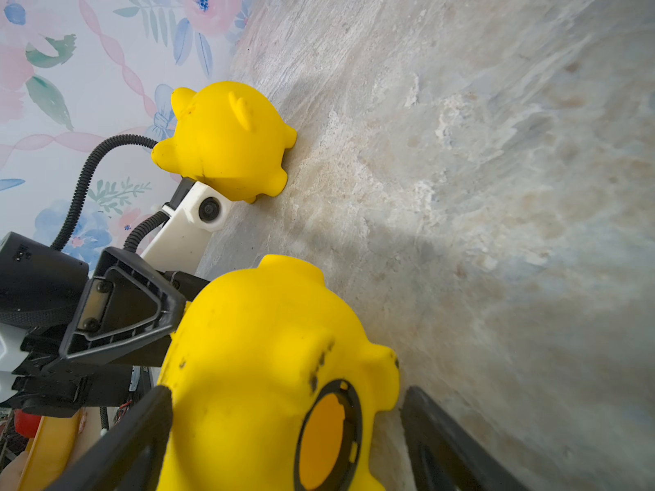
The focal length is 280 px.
Query: I need the offset from my fingertips to the piggy bank at 232,137 along my own left/right, up/down and forward/back axes. Round it. Use a full sentence.
Result: The TCP reaches the piggy bank at 232,137 after a tool-frame translation of 5 cm left, 6 cm up and 18 cm forward.
